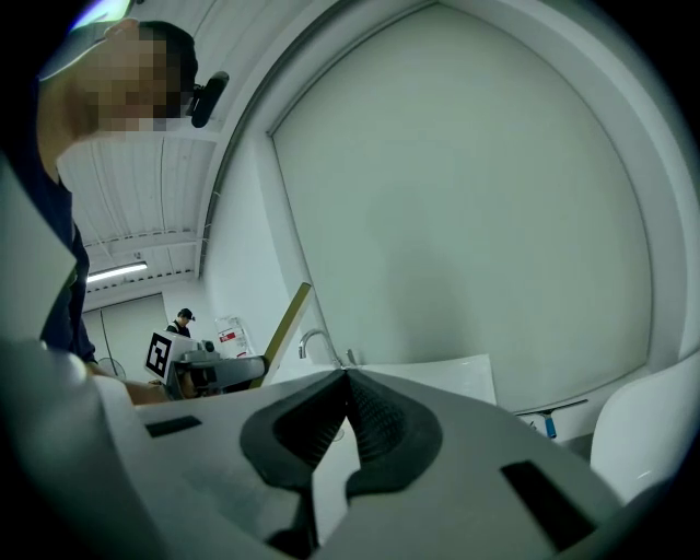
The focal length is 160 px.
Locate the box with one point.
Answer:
(287,317)

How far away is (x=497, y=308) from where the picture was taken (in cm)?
43.7

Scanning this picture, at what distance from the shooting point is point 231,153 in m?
1.170

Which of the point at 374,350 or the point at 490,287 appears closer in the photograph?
the point at 490,287

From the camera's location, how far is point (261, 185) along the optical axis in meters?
0.864

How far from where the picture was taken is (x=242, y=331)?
145.8 centimetres

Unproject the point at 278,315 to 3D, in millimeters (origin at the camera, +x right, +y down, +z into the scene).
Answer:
(-431, 211, 937)

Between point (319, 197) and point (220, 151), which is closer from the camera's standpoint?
point (319, 197)

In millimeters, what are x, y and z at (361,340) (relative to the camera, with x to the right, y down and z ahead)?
(55, 293, 775)

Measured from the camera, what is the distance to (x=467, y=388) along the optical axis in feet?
1.132

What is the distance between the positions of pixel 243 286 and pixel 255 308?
26.0 centimetres

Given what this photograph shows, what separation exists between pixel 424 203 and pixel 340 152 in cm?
49.4

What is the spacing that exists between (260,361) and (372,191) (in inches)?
26.86

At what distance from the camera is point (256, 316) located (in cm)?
117.6

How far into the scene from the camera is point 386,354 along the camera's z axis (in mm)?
704

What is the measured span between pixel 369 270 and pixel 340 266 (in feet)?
0.507

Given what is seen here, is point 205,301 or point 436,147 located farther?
point 205,301

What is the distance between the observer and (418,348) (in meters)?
0.614
